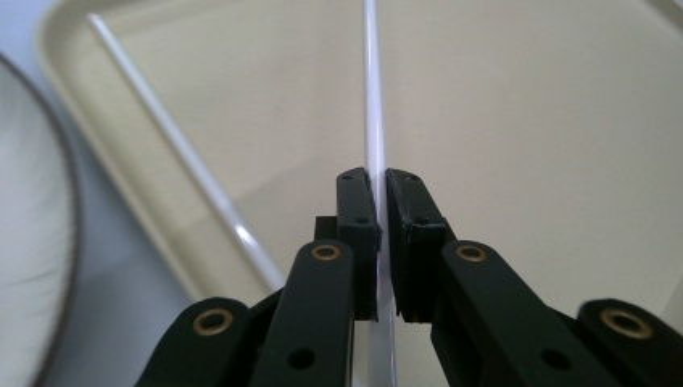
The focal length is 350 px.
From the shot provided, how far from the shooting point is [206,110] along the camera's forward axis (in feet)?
0.470

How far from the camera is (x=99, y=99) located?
133 millimetres

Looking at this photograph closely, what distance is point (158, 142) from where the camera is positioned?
0.436 ft

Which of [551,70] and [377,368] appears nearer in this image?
[377,368]

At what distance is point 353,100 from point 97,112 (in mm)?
104

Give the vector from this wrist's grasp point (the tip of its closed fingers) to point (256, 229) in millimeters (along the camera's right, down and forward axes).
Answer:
(-41, 6, 16)

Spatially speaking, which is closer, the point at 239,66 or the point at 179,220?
the point at 179,220

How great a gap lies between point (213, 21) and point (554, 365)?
17.8 cm

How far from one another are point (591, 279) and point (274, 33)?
0.189 meters

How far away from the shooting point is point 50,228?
0.101 metres

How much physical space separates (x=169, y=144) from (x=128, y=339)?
0.069 metres

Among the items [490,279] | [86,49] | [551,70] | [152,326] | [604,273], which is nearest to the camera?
[490,279]

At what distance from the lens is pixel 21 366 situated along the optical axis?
0.089 meters

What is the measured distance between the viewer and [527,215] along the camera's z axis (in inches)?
6.49

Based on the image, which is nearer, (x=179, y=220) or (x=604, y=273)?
(x=179, y=220)

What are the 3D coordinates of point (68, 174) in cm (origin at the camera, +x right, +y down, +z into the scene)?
(-7.3, -0.5, 9.3)

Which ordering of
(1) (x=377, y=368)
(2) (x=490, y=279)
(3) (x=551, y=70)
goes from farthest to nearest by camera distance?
(3) (x=551, y=70) → (1) (x=377, y=368) → (2) (x=490, y=279)

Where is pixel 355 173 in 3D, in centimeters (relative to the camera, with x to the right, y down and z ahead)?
(0.4, -0.6, 10.3)

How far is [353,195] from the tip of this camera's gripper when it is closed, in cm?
2.5

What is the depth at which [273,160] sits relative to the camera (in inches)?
5.61

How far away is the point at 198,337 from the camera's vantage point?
54 millimetres

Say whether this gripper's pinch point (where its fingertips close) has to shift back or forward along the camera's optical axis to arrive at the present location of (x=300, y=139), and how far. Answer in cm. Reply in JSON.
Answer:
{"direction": "forward", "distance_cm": 3.6}

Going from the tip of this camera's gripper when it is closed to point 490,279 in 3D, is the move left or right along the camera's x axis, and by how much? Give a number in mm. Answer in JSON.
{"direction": "right", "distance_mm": 18}

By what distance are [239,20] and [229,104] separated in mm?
49

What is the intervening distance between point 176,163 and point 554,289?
0.546ft

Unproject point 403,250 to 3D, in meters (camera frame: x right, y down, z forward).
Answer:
(0.014, 0.013, 0.080)

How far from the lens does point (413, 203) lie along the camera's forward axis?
86 mm
